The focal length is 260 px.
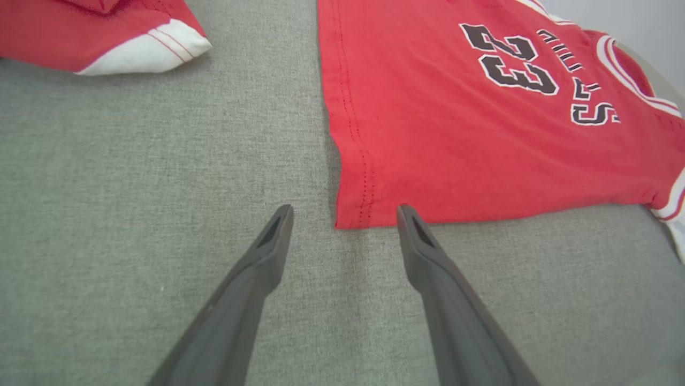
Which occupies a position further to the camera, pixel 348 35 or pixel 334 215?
pixel 348 35

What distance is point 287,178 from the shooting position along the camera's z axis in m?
0.137

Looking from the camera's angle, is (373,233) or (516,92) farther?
(516,92)

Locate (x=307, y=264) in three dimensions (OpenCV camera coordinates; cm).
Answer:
(-1.5, 3.8, 12.6)

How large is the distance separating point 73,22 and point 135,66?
3.8 cm

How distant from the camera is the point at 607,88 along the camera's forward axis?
263 mm

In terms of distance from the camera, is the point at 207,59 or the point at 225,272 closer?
the point at 225,272

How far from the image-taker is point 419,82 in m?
0.188

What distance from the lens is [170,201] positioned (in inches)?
4.78

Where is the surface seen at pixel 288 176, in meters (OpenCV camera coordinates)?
(-0.027, -0.005, 0.138)

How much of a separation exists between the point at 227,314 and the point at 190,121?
112 mm

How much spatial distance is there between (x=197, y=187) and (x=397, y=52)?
16.9 centimetres

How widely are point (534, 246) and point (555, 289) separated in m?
0.028

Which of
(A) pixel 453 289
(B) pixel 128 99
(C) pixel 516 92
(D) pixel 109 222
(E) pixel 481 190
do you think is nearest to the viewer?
(A) pixel 453 289

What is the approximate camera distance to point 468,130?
0.586 feet

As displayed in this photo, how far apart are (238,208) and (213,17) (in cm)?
14.0

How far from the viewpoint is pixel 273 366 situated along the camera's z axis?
109 mm

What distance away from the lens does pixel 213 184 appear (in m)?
0.128

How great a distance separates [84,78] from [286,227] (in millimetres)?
146

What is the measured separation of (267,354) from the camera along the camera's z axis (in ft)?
0.359

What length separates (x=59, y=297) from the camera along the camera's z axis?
100 millimetres

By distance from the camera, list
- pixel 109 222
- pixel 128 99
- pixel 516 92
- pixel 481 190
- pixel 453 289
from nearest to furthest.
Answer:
pixel 453 289, pixel 109 222, pixel 128 99, pixel 481 190, pixel 516 92

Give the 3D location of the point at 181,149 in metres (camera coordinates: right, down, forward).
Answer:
(-0.079, -0.018, 0.131)
